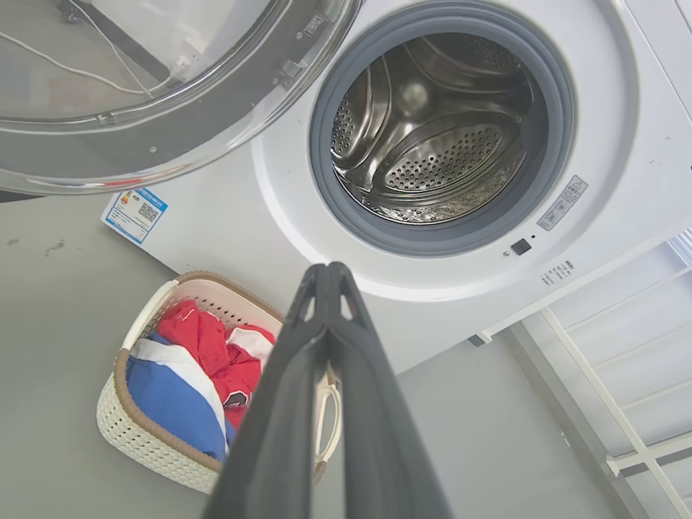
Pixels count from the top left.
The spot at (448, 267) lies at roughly 58 centimetres from the camera.
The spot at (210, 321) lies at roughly 51 centimetres from the camera.
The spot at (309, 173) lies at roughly 51 centimetres from the camera.
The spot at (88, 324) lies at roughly 50 centimetres from the camera.
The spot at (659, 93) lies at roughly 40 centimetres from the camera.
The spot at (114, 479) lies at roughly 43 centimetres from the camera.
